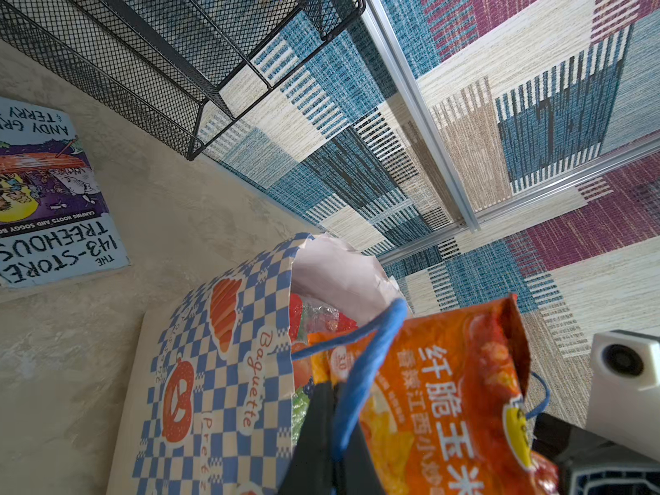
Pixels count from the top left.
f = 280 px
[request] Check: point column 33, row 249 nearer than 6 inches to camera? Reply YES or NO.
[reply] NO
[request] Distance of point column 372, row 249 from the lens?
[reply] 102.6 centimetres
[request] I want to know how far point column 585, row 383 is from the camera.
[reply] 66.4 centimetres
